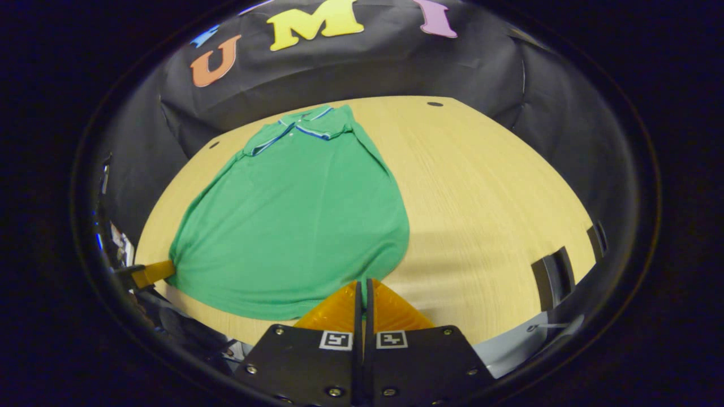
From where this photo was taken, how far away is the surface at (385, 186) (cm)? It's about 22.5 cm away.
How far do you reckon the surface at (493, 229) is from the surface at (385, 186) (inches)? Best guess: 5.7 in.
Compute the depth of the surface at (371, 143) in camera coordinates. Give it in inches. I'd say 11.7 in.
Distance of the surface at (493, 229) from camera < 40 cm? yep
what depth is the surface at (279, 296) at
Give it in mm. Looks like 142 mm.
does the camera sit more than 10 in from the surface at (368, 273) nope
